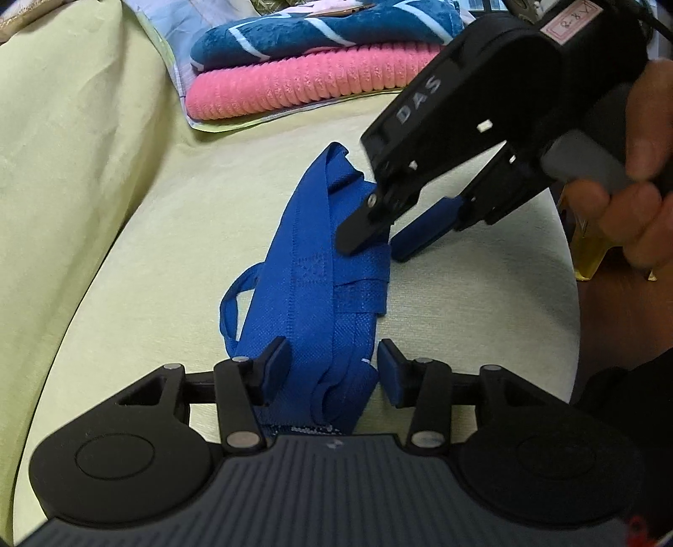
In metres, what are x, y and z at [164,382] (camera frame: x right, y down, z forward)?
(-0.053, 0.033, 0.081)

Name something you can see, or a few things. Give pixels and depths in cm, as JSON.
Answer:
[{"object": "pink ribbed textile", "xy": [311, 84], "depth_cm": 40.5}, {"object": "blue shopping bag", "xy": [320, 293], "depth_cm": 15.6}, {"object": "blue patterned towel", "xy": [320, 29], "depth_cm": 35.2}, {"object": "pale green cushion", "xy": [167, 218], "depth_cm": 35.2}]

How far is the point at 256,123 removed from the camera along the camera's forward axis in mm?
483

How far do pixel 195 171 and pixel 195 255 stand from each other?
0.222m

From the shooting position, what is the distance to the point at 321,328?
0.147 meters

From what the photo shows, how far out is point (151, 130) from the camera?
42.0cm

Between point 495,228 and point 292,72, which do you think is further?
point 292,72

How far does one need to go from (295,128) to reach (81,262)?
1.193ft

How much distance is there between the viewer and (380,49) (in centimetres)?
35.4

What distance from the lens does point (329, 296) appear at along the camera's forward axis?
0.506 feet

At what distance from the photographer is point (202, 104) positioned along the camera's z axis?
460mm

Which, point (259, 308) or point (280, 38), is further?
point (280, 38)

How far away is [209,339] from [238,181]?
209 mm

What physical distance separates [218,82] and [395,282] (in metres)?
0.479

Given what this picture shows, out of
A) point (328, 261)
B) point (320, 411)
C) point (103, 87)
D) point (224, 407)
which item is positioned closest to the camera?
point (224, 407)

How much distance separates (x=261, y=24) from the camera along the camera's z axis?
388 mm

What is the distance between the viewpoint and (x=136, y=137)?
390 millimetres

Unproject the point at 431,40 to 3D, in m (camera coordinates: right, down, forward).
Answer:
(0.122, -0.311, 0.320)
